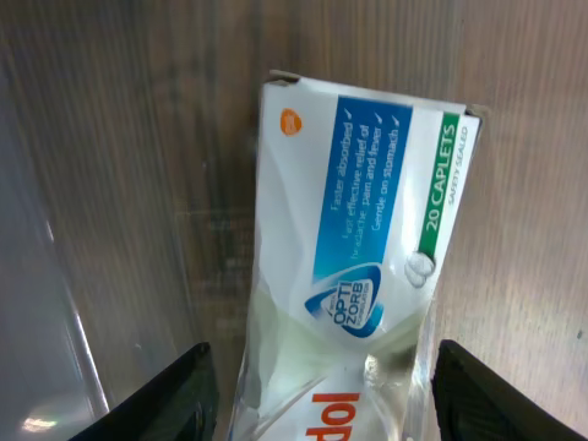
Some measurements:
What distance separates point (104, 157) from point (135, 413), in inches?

roughly 2.8 inches

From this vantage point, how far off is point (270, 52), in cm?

Around 10.3 centimetres.

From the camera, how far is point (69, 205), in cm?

Looks like 11.5 centimetres.

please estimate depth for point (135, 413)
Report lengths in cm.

It's roughly 6.5 centimetres from the lens.

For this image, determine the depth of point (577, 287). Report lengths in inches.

Roughly 5.3 inches from the viewpoint.

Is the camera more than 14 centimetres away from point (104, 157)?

Nope.

